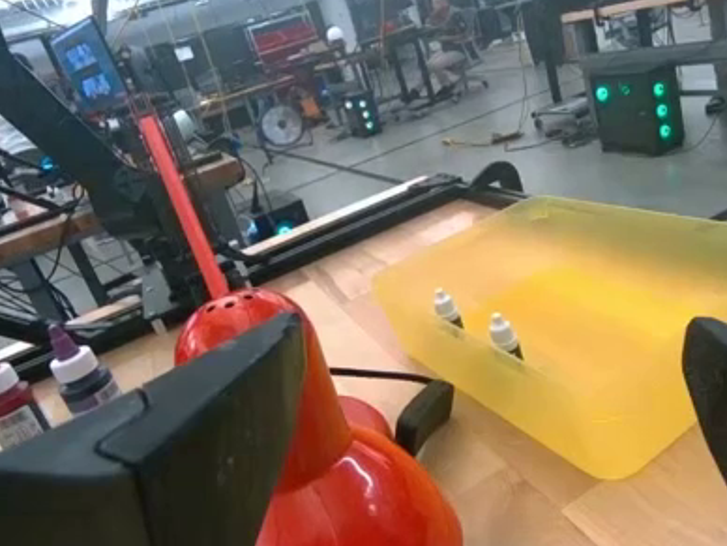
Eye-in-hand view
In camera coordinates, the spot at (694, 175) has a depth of 2.69 meters.
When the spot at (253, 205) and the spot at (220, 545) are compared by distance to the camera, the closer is the spot at (220, 545).
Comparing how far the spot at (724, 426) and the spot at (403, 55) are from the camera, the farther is the spot at (403, 55).
